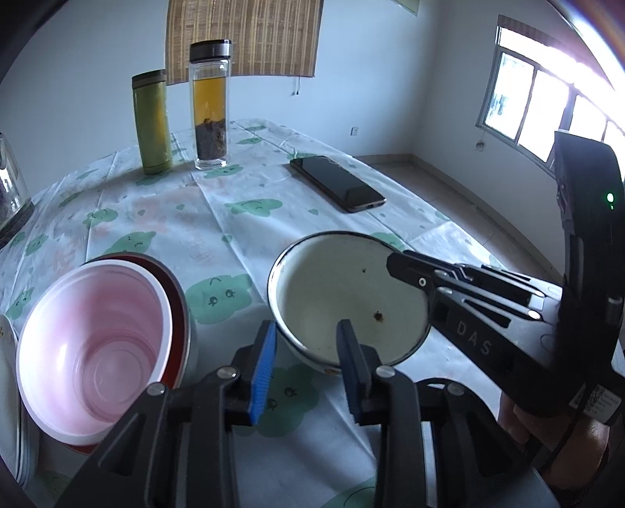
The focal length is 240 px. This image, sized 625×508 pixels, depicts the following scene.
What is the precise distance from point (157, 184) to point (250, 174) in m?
0.150

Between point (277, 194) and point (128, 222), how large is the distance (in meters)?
0.199

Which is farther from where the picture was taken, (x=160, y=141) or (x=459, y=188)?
(x=459, y=188)

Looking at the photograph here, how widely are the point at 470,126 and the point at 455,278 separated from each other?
312.0 centimetres

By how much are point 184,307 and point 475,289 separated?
0.148 m

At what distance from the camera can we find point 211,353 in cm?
14.9

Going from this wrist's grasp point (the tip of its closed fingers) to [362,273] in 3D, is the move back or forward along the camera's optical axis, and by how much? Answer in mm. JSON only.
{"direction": "forward", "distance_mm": 39}

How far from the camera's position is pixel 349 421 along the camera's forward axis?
0.128 meters

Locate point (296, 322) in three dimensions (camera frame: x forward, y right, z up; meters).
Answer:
(0.147, -0.006, -0.035)

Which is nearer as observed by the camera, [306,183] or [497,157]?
[306,183]

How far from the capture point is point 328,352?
0.145 m

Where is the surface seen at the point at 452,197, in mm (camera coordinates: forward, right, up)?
(2323, 1723, 811)

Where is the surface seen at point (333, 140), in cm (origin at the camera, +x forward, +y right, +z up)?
(208.4, 27.2, 123.5)

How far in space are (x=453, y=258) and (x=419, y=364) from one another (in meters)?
0.162

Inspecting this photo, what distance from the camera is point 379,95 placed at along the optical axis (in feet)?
6.340

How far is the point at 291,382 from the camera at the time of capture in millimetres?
143

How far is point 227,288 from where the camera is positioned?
18.9 cm

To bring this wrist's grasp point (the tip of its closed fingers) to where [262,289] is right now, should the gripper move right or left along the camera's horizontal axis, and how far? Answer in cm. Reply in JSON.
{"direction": "left", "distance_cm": 3.5}

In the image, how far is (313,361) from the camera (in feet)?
0.380

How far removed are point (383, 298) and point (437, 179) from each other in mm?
3196

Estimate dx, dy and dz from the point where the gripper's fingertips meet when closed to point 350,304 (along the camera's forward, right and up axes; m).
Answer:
(0.034, 0.032, 0.009)

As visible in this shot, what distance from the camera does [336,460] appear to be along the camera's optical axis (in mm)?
109

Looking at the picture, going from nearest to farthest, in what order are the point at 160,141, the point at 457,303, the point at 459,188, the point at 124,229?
the point at 457,303 → the point at 124,229 → the point at 160,141 → the point at 459,188

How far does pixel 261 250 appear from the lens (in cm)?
22.3

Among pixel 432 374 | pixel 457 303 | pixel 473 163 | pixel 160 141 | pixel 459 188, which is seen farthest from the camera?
pixel 459 188

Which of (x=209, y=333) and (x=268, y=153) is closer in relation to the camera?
(x=209, y=333)

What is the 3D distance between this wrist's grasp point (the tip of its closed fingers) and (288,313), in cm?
2.1
